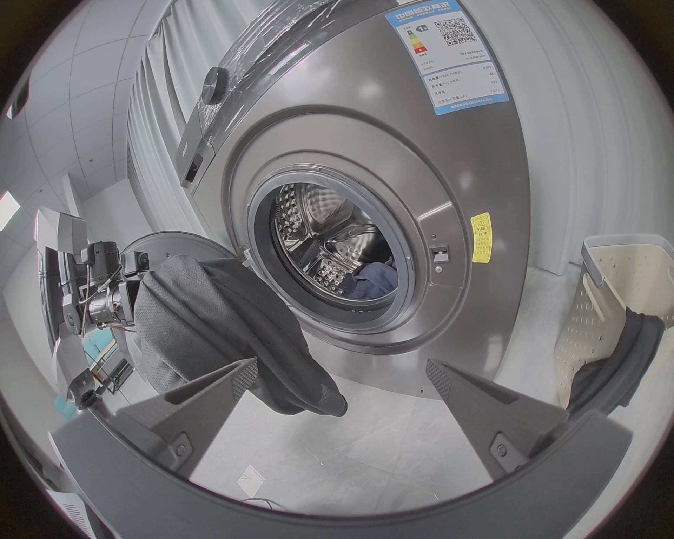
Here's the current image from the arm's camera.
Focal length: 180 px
Pick the nearer of the spot at pixel 442,368 and the spot at pixel 226,414.
Answer:
the spot at pixel 226,414
distance from the spot at pixel 218,146 to the point at 340,364 (m)?
Answer:
0.614 meters
Depth estimate for the point at 340,364, please. Report lengths in m.
Answer:
0.526 meters
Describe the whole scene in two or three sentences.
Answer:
A grey front-loading washing machine stands open in front of pale curtains, with some dark blue fabric inside it. On the left, robotic equipment is next to a dark grey cloth draped over the round door, and on the right a beige basket has dark fabric hanging over its edge. Two dark gripper jaws reach in from the bottom of the view.
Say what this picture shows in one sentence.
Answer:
A fisheye view from a gripper's camera shows an open front-loading washing machine, with a dark cloth hanging beside it and a laundry basket to the right.
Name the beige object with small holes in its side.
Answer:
A laundry basket
